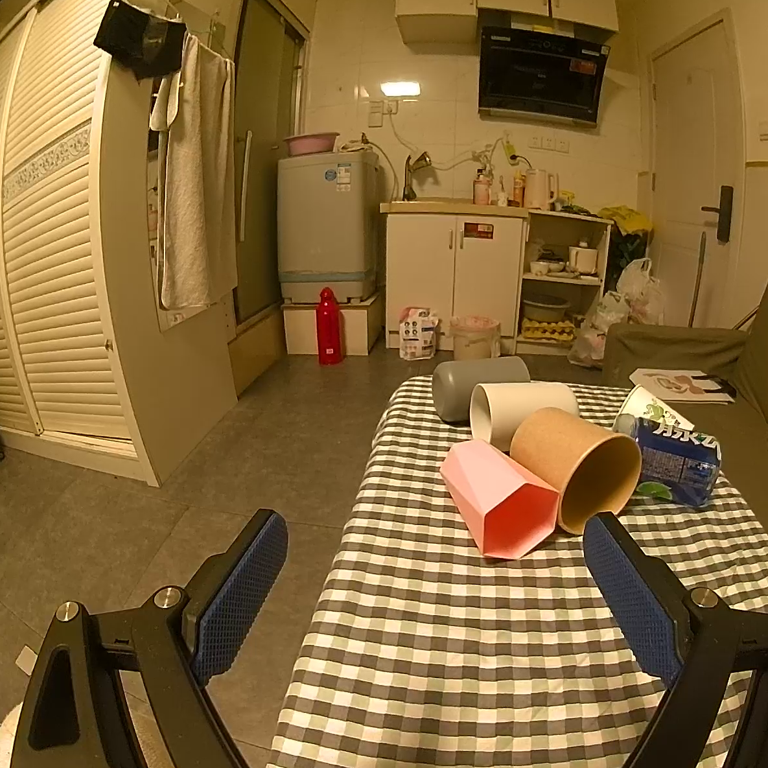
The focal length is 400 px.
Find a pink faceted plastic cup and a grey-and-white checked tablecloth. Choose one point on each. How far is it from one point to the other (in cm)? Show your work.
Pink faceted plastic cup: at (498, 497), depth ≈ 25.5 cm
Grey-and-white checked tablecloth: at (482, 662), depth ≈ 19.9 cm
Gap across the image ≈ 9.3 cm
Depth gap = 25.5 - 19.9 = 5.6 cm
Straight-line distance = sqrt(gap across the image^2 + depth gap^2) = sqrt(9.3^2 + 5.6^2) = 10.9 cm
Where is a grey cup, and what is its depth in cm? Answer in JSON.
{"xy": [457, 389], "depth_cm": 43.4}
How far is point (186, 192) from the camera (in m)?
0.937
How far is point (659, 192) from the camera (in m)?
1.778
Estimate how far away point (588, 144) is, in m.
1.906
